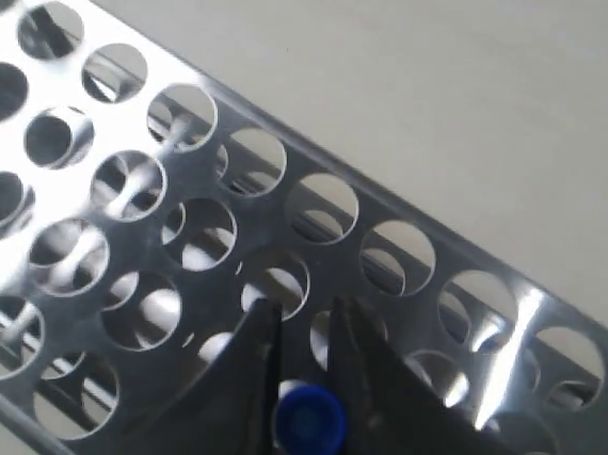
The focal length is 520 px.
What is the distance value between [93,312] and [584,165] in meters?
0.225

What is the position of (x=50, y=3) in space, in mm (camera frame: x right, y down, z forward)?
(-85, -75, 174)

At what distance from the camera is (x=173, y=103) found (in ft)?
0.541

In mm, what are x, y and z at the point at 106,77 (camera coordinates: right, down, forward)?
(-64, -49, 170)

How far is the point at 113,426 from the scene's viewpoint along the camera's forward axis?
14.1 centimetres

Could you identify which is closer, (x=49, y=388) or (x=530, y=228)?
(x=49, y=388)

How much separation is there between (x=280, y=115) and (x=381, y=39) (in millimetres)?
68

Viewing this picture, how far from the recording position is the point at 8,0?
16.6cm

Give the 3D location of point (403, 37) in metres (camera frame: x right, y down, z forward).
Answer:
(0.052, -0.099, 0.268)

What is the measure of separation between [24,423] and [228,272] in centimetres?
6.3

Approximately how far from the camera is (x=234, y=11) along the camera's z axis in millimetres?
270

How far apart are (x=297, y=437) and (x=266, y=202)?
78 mm

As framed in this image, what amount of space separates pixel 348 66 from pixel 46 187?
0.529 ft

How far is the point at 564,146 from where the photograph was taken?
254 millimetres

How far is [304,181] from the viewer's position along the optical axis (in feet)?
0.523

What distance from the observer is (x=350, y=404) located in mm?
88

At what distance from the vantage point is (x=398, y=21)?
271 millimetres

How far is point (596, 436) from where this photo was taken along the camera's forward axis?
5.56 inches

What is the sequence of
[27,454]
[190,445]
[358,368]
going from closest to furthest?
[190,445], [358,368], [27,454]

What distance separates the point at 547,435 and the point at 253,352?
3.71 inches

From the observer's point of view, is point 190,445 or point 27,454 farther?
point 27,454

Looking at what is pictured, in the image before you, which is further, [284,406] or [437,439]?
[284,406]

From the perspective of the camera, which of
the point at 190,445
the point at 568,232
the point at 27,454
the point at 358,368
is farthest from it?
the point at 568,232
